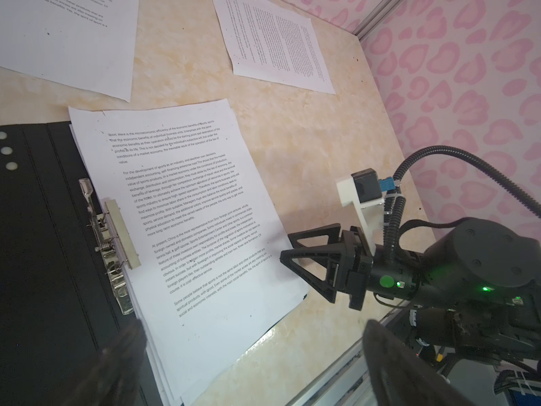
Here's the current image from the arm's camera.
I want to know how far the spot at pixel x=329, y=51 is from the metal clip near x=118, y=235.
about 66.1 centimeters
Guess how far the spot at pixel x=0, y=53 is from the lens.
about 21.0 centimeters
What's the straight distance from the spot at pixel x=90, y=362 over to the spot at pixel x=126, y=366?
about 1.4 centimeters
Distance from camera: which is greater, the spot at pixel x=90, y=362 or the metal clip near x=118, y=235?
the metal clip near x=118, y=235
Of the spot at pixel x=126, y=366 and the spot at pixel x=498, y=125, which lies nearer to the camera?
the spot at pixel x=126, y=366
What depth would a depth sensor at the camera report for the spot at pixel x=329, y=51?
about 62.9 centimeters
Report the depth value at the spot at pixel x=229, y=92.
about 37.8 centimeters
